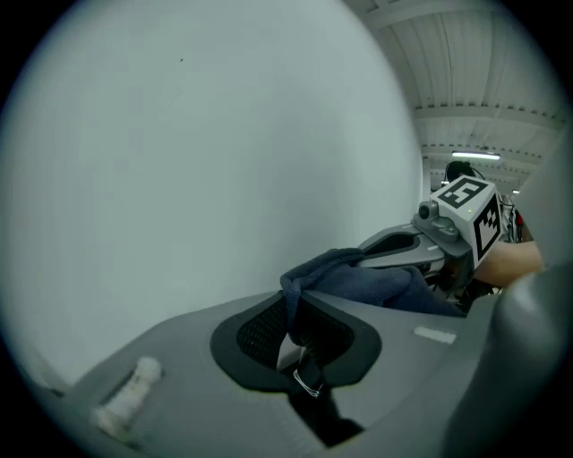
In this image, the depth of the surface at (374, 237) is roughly 0.17 m.
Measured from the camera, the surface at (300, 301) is 0.09 m away.
